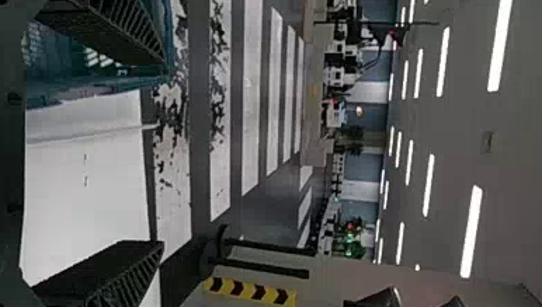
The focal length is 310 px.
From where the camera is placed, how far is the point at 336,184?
1432.4 cm

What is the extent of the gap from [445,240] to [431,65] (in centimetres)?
387.7

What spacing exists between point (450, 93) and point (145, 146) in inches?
203.91

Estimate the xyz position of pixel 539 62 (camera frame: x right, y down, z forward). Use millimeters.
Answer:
(2403, -818, 2627)

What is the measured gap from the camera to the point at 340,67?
8705 mm

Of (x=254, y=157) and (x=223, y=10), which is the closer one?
(x=223, y=10)

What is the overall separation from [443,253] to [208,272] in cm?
399.8

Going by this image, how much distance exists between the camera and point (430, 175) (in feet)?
19.265

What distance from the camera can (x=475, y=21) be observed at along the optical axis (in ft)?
13.956

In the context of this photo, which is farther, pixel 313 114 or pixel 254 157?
pixel 313 114

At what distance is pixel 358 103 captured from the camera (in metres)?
14.083

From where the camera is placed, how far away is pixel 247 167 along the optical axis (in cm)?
346.8

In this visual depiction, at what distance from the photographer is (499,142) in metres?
3.232

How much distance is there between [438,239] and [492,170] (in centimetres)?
215.8

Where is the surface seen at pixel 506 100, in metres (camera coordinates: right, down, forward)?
(2.530, -0.576, 3.174)

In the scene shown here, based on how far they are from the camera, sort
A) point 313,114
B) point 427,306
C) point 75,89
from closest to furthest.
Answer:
point 75,89, point 427,306, point 313,114

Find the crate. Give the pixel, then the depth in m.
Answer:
(108, 84), 0.337 m

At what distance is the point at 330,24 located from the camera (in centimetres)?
619.8
